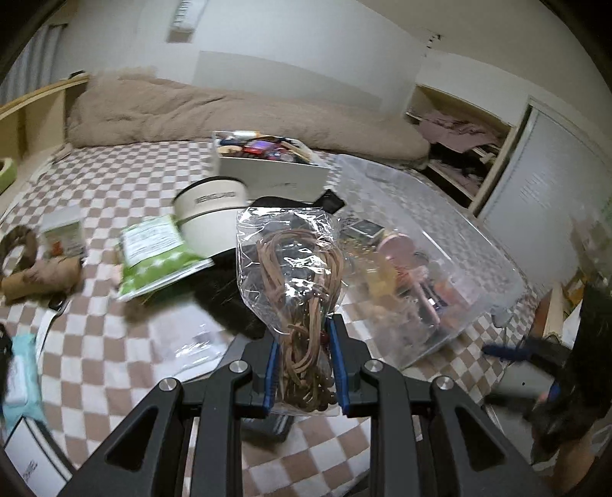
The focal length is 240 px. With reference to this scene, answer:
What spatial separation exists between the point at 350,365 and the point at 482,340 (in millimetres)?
536

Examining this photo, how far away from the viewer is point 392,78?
3.652 feet

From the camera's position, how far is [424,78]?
1087mm

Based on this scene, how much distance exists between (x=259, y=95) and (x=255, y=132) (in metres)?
0.46

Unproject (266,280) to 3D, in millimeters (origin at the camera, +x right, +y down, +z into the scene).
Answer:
(-19, 9, 120)

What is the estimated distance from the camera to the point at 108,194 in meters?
0.42

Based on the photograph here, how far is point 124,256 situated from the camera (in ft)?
0.88

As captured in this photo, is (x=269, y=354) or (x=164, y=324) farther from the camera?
(x=164, y=324)

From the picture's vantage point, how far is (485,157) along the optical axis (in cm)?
89.2

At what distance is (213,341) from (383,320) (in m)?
0.26

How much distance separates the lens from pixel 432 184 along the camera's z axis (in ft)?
3.95

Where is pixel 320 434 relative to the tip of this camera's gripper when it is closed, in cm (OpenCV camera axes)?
(2.1, 17.3, 9.8)

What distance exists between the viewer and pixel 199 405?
6.3 cm

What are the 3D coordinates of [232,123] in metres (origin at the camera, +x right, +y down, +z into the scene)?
(-0.288, -0.564, 0.805)

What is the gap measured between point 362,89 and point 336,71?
222mm

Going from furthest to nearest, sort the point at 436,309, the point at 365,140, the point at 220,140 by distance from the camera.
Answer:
1. the point at 365,140
2. the point at 220,140
3. the point at 436,309

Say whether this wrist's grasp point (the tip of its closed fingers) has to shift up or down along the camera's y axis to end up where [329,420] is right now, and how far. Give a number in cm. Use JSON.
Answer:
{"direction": "down", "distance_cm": 16.3}

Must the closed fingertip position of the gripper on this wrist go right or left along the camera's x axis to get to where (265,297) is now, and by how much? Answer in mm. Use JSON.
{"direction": "left", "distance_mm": 19}

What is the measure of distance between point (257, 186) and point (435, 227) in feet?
1.45

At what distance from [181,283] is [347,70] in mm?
1413

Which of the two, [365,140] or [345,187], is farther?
[365,140]

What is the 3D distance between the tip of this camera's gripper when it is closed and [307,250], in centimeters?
4.2

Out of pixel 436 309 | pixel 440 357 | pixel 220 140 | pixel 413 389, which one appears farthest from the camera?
pixel 220 140

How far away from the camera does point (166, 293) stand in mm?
314

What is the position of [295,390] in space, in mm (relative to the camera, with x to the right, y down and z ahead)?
(-4, 61, 101)

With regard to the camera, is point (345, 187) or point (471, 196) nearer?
point (345, 187)

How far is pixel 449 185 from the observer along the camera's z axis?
3.910 ft
